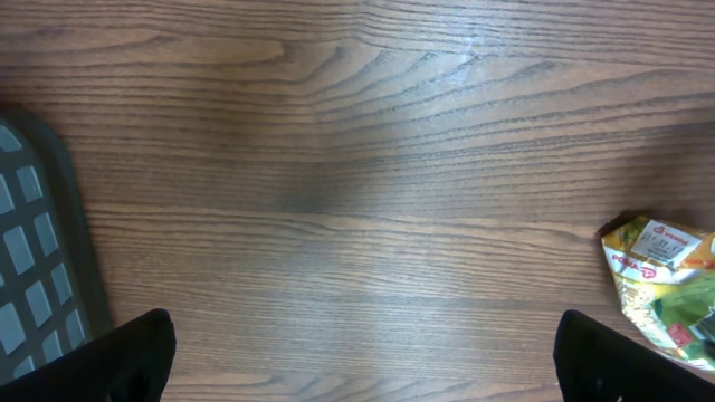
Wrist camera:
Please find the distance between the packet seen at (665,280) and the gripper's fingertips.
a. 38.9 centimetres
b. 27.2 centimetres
b
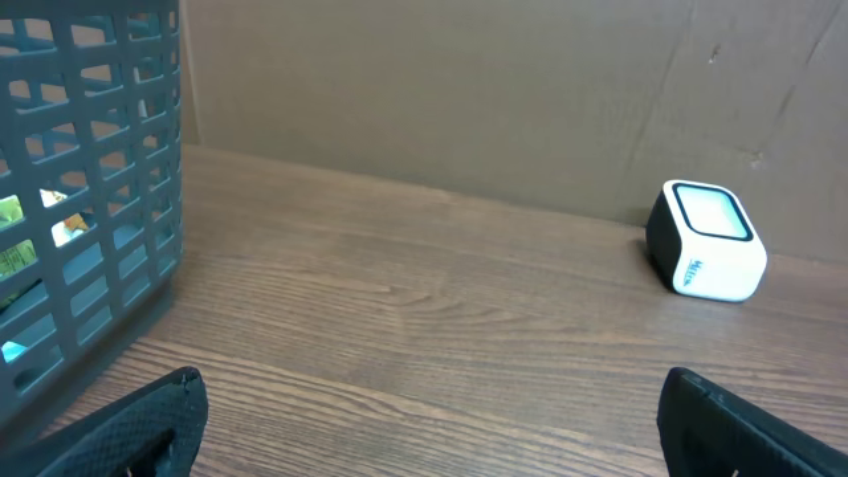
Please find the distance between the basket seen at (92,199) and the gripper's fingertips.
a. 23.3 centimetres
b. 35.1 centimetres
a
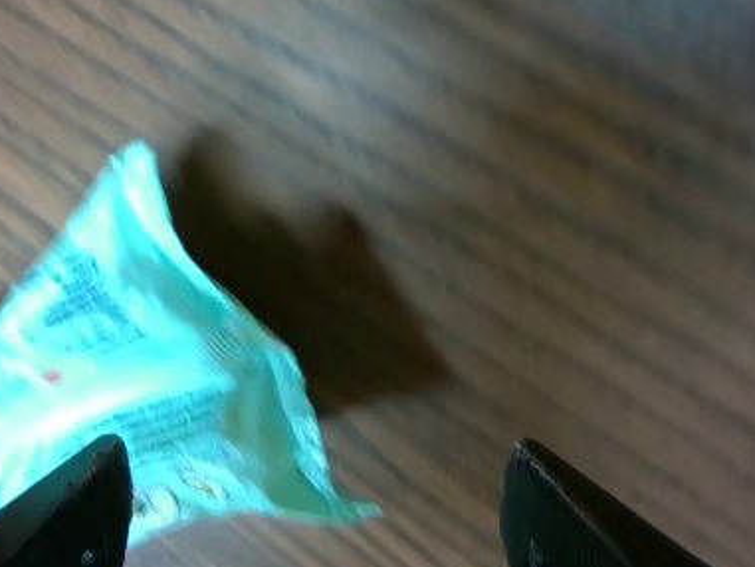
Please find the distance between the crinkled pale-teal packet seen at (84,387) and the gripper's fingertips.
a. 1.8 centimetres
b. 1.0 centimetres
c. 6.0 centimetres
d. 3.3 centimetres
c
